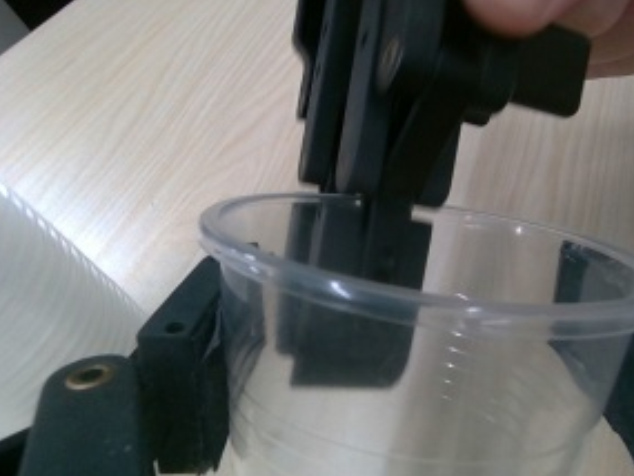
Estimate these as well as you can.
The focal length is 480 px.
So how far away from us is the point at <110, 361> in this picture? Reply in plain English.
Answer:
Looks like 7.0 centimetres.
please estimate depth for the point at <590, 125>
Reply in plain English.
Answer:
23.0 centimetres, roughly.
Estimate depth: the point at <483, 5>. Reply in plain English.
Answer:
Around 6.7 centimetres.
